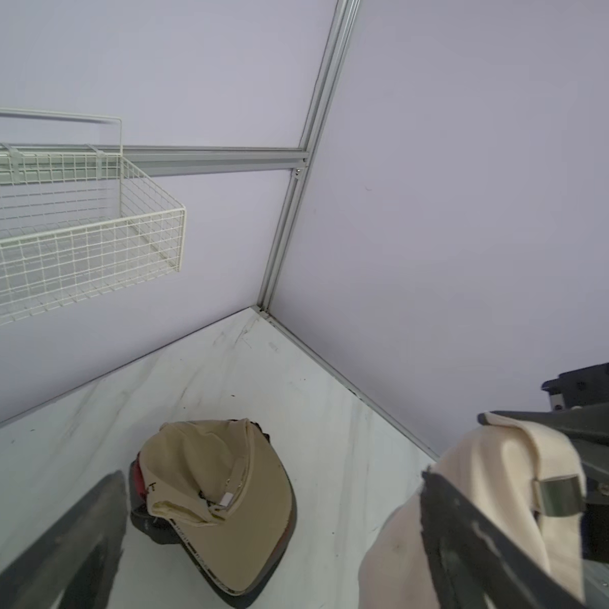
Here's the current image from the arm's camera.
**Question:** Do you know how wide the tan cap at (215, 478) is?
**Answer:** It measures about 22.6 centimeters.

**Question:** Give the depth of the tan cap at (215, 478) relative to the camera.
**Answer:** Depth: 50.7 centimeters.

